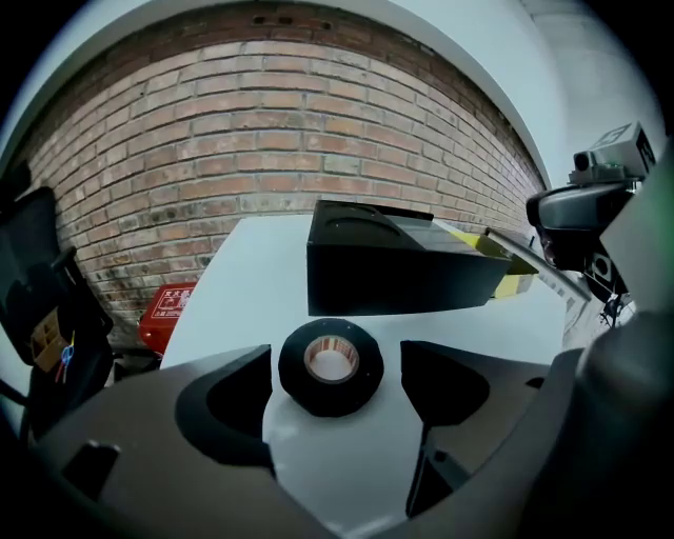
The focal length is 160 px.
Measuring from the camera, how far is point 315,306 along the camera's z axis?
14.5cm

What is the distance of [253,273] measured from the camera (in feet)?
0.66

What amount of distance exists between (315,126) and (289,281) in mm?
429

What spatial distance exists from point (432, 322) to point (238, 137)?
1.823ft

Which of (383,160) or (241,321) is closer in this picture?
(241,321)

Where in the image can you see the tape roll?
(331, 364)

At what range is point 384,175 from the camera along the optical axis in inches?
18.69

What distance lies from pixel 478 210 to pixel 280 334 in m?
1.10

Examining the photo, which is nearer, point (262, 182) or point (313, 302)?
point (313, 302)

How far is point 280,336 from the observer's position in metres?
0.13

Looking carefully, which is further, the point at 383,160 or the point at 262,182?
the point at 383,160

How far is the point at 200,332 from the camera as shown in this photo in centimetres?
11.6

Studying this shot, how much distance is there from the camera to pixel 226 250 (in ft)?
0.82

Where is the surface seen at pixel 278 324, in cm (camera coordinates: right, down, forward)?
(-5.4, 5.2, 13.9)

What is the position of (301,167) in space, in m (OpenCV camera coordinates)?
(-0.097, -0.283, 0.397)

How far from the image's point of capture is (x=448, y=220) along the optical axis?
2.184 feet

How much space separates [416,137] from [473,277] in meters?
0.55

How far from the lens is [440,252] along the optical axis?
0.13 m
